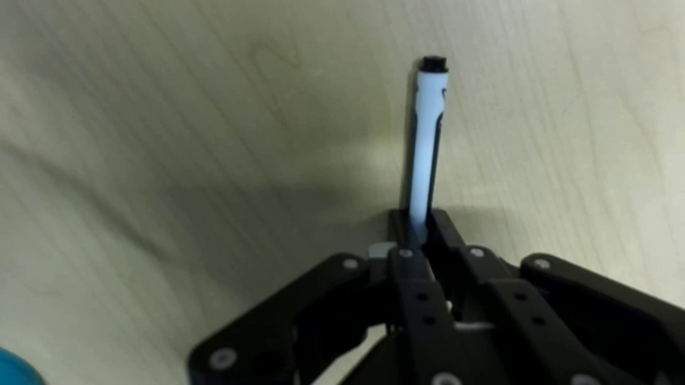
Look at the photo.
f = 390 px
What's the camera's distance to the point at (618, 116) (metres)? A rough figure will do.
0.16 m

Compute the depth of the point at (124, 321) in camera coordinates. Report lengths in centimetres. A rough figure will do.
18 cm

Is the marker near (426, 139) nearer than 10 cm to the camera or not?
nope

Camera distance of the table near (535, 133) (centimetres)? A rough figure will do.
16 cm

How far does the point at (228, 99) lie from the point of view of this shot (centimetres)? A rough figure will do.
14 cm

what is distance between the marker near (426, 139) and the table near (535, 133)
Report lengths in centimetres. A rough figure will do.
5 cm

